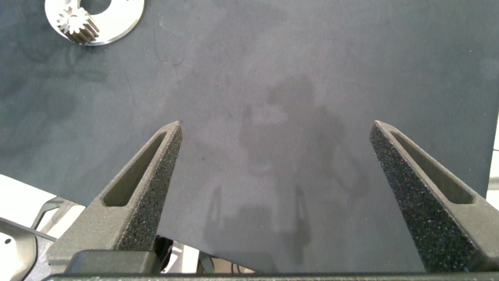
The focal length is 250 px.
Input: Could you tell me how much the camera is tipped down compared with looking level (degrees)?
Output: 78 deg
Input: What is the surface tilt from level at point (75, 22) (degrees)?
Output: 17 deg
